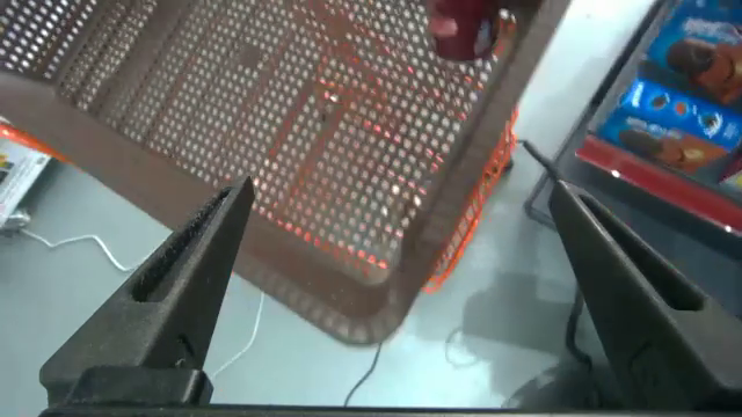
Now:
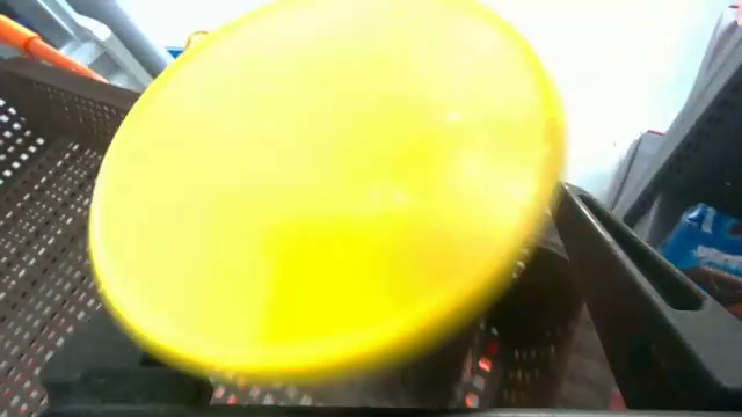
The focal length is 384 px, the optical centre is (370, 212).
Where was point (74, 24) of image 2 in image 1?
out of view
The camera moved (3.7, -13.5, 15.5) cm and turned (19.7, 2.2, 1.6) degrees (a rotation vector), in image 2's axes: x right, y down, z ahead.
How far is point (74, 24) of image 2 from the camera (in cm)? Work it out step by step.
Match in image 1: out of view, so can't triangulate
Estimated depth: about 62.4 cm
